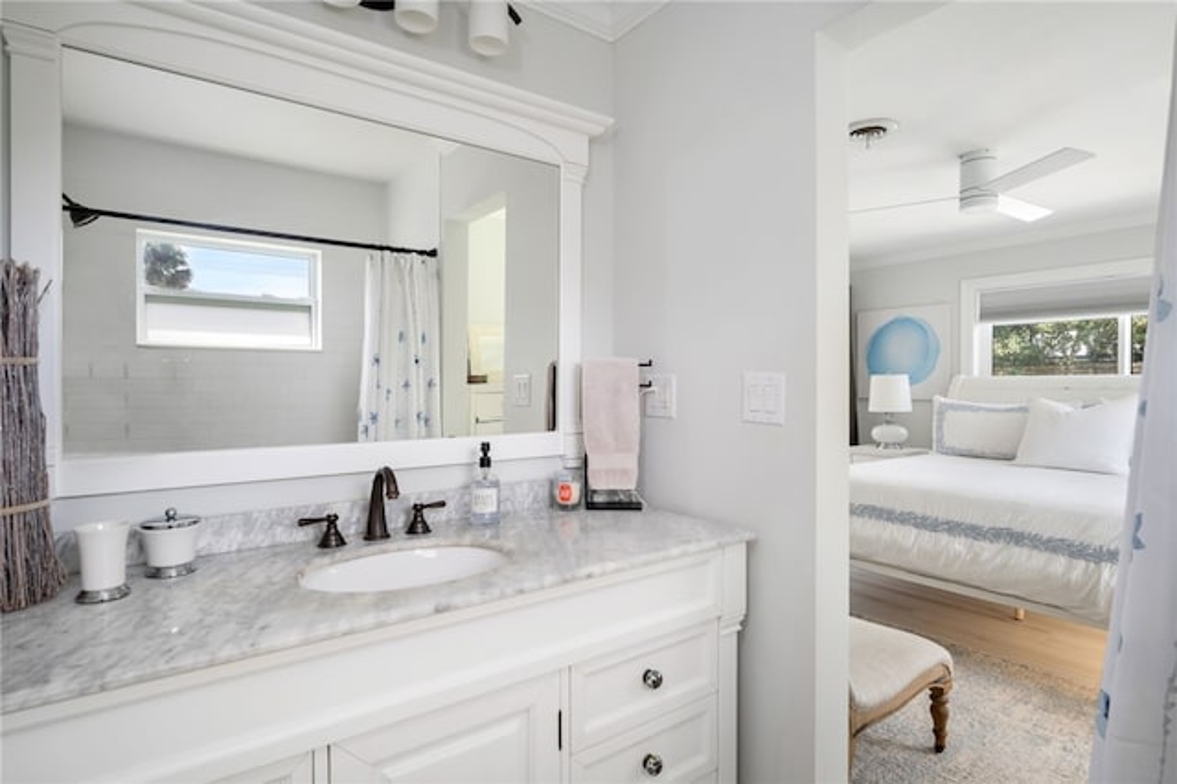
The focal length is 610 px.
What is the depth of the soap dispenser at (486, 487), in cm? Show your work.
Edge pixels: (484, 441), (484, 523)
Physical size ≈ 21.4 cm
Size in the image = 523 - 441 = 82 px
Distance = focal length × physical size / size in the image = 610 × 21.4 / 82 = 159.2 cm
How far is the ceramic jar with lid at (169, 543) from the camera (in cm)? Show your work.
Edge pixels: (169, 507), (169, 578)
Physical size ≈ 13.2 cm
Size in the image = 578 - 507 = 71 px
Distance = focal length × physical size / size in the image = 610 × 13.2 / 71 = 113.4 cm
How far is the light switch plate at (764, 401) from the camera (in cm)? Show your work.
Edge pixels: (764, 371), (764, 424)
Physical size ≈ 12.9 cm
Size in the image = 424 - 371 = 53 px
Distance = focal length × physical size / size in the image = 610 × 12.9 / 53 = 148.5 cm
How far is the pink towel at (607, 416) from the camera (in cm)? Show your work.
Edge pixels: (611, 358), (611, 491)
Physical size ≈ 38.4 cm
Size in the image = 491 - 358 = 133 px
Distance = focal length × physical size / size in the image = 610 × 38.4 / 133 = 176.1 cm
